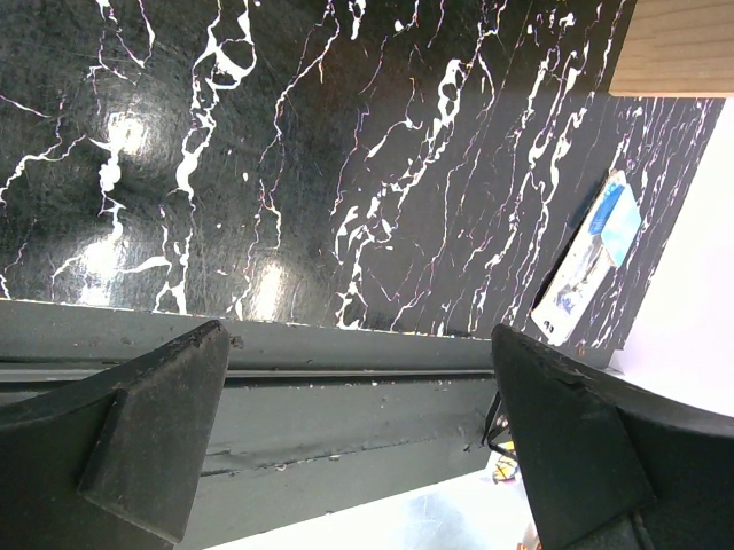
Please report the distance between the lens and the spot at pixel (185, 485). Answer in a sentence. In this image, the depth of the spot at pixel (185, 485) is roughly 0.113 m.
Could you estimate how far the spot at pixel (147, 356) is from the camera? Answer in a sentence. The camera sees the spot at pixel (147, 356) at a depth of 0.108 m.
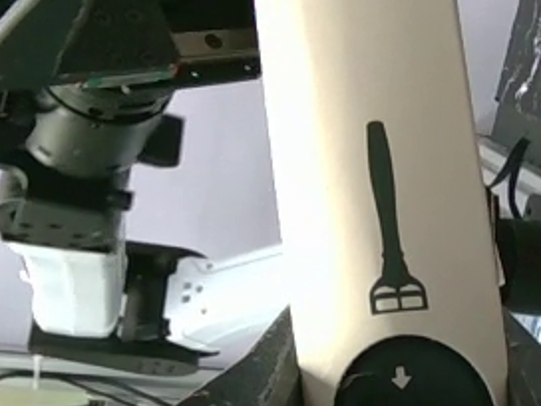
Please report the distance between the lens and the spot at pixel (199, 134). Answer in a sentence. In this image, the depth of the spot at pixel (199, 134) is roughly 0.762 m.
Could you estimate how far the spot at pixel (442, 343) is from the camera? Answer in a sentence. The camera sees the spot at pixel (442, 343) at a depth of 0.112 m.
